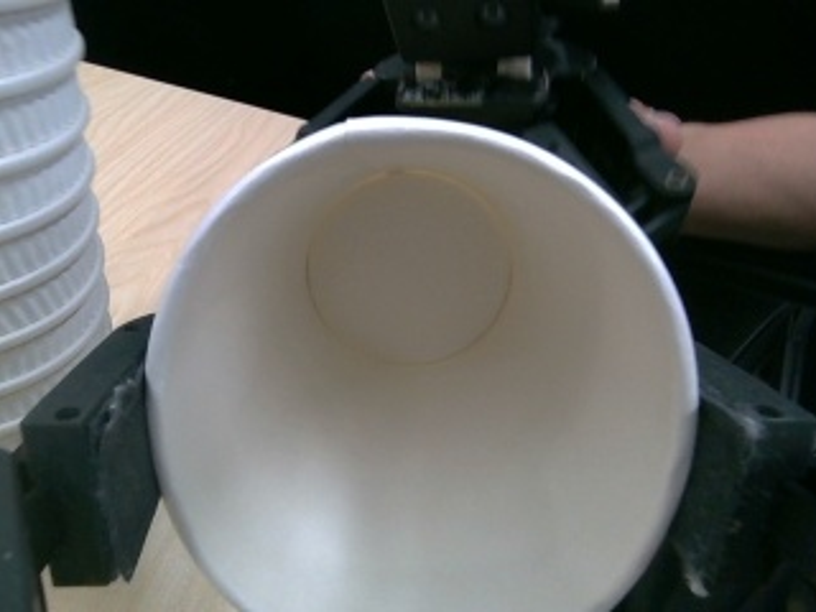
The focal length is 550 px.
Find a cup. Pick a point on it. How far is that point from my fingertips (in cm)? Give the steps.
Where the fingertips would meet: pixel (384, 337), depth ~ 11.2 cm
Cup: pixel (419, 371), depth ~ 12.6 cm
Ahead = object depth - fingertip depth = 12.6 - 11.2 = 1.4 cm
Right of the fingertips ~ 0.9 cm
Down from the fingertips ~ 0.8 cm
Distance = sqrt(ahead**2 + right**2 + down**2) = sqrt(1.4**2 + 0.9**2 + 0.8**2) = 1.8 cm
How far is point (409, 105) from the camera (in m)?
0.184
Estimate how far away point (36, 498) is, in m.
0.065
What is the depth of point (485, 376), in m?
0.112
